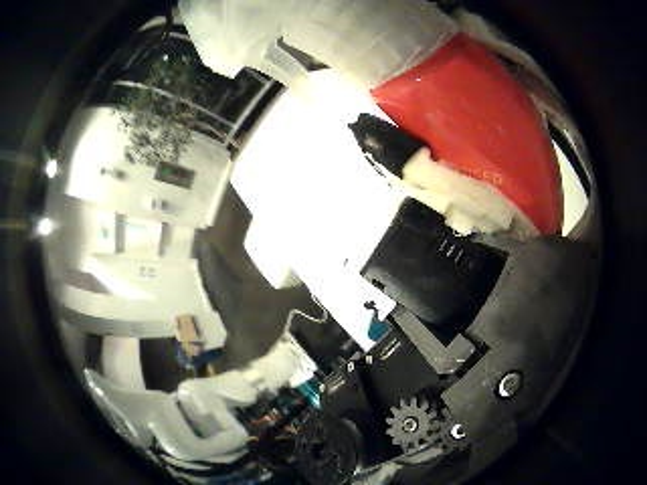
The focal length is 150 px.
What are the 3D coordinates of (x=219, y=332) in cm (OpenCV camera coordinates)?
(-169.0, 154.2, 197.8)

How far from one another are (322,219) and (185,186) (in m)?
3.067

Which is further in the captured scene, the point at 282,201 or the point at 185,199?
the point at 185,199

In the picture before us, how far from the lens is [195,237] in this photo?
118.36 inches

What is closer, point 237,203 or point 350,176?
point 350,176

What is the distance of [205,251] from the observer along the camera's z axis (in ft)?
9.171

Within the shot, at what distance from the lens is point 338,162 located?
47.3cm

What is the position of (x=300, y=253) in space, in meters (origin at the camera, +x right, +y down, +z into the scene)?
(-0.075, 0.051, 0.507)

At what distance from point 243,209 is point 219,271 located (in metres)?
1.167

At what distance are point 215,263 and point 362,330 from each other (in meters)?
2.894

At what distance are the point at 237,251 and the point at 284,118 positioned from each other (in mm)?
1829

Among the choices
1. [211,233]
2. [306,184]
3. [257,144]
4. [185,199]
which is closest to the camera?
[306,184]

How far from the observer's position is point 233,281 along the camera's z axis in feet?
6.506

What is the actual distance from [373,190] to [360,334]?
0.384 meters

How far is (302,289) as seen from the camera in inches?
52.63

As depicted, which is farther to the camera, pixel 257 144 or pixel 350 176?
pixel 257 144

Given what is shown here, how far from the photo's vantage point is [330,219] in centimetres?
46.0

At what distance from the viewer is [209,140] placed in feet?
6.501

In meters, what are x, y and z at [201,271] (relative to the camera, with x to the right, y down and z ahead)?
(-2.694, 0.749, 2.839)

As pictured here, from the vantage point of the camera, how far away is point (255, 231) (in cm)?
119.8

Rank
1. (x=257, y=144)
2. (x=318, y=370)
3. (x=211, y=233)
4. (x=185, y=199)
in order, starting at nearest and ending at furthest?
(x=318, y=370), (x=257, y=144), (x=185, y=199), (x=211, y=233)

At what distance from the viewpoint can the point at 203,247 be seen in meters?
2.911

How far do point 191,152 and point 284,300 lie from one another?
276.5cm
